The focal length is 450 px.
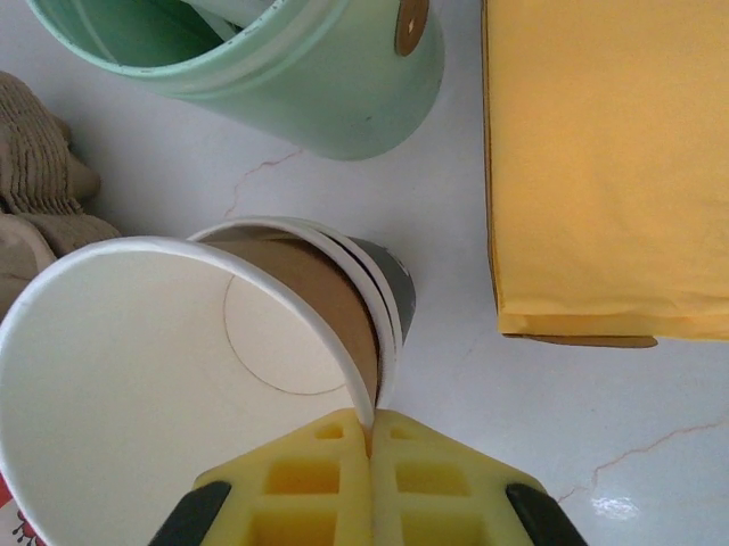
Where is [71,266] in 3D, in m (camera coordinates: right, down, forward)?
(-0.057, -0.001, 0.088)

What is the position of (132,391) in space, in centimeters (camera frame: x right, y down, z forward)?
(-6.5, 3.4, 12.6)

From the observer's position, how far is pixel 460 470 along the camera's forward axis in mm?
69

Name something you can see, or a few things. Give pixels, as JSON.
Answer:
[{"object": "brown paper cup", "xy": [313, 290]}]

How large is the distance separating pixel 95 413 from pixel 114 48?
0.11 m

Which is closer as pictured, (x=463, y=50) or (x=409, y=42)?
(x=409, y=42)

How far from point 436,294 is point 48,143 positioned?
0.24 m

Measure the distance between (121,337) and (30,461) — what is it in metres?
0.03

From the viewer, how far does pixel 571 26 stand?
7.20 inches

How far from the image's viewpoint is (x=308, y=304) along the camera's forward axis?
8.0 cm

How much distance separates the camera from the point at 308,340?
15.4cm

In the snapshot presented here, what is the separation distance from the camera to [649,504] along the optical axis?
0.767 ft

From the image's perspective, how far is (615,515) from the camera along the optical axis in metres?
0.24

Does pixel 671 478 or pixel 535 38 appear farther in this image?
pixel 671 478

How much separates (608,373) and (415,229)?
12.8cm

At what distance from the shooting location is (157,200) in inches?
11.78

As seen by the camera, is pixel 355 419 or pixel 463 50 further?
pixel 463 50

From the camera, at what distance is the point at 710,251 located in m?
0.18
